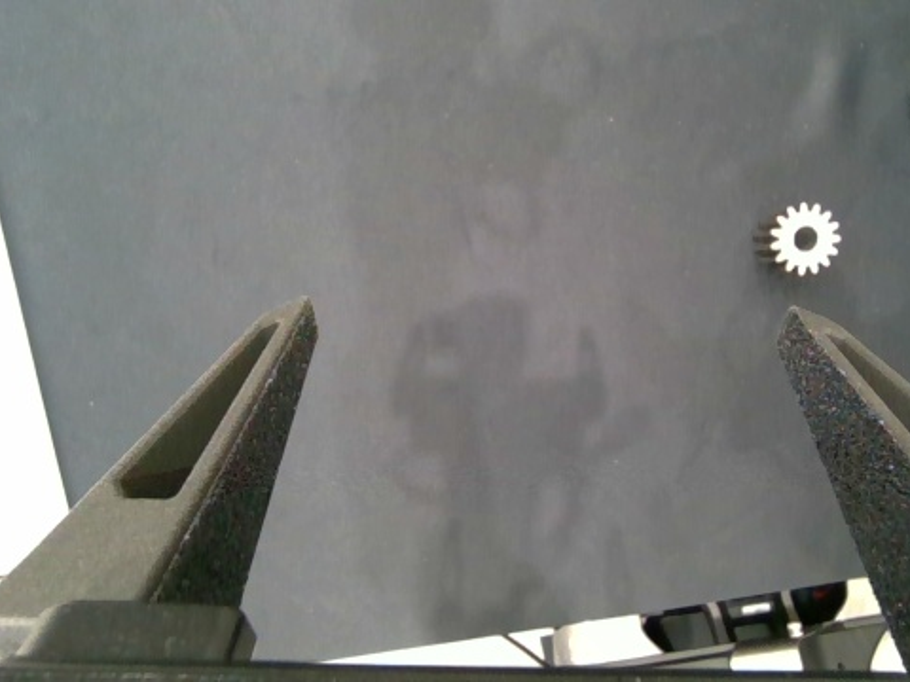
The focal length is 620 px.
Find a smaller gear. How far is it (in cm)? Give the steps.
Position in the image: (797, 239)
Edges: (773, 262), (831, 219)
Span in pixels = √((831 - 773)² + (262 - 219)²) = 72 px
Real span ≈ 4.3 cm
Distance from the camera = focal length × real span / span in pixels = 620 × 4.3 / 72 = 37.0 cm
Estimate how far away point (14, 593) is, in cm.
6.3
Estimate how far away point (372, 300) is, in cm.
38.8
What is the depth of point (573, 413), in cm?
39.7
